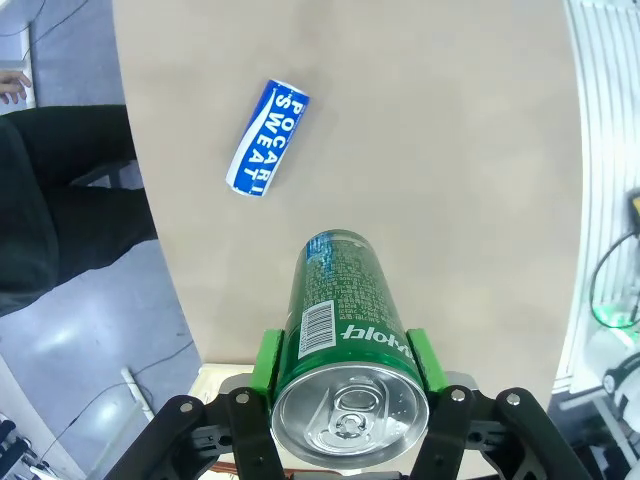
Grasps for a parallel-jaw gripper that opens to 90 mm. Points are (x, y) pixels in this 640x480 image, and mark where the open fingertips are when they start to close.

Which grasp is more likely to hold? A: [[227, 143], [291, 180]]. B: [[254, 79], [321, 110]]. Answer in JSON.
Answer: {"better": "A", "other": "off_balance"}

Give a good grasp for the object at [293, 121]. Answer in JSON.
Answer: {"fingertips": [[242, 126], [296, 151]]}

